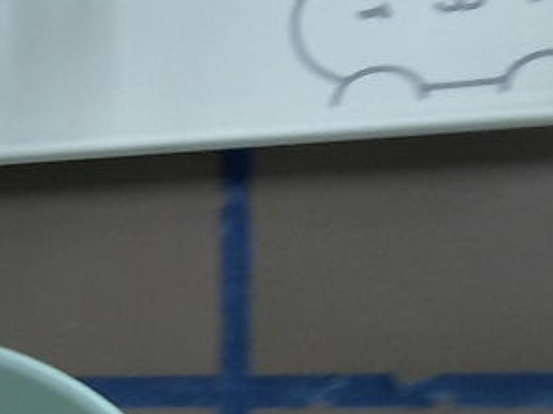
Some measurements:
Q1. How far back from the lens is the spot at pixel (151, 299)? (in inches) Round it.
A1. The depth is 11 in.

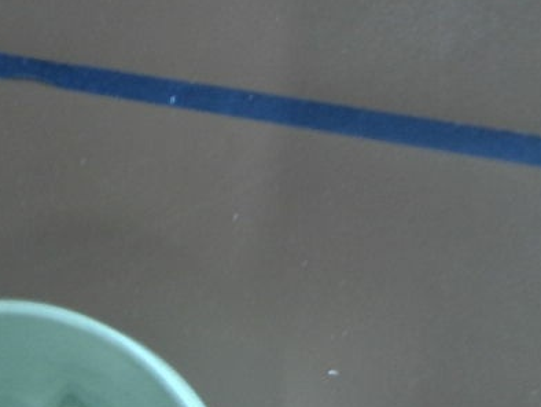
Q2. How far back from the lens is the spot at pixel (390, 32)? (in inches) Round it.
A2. The depth is 9 in.

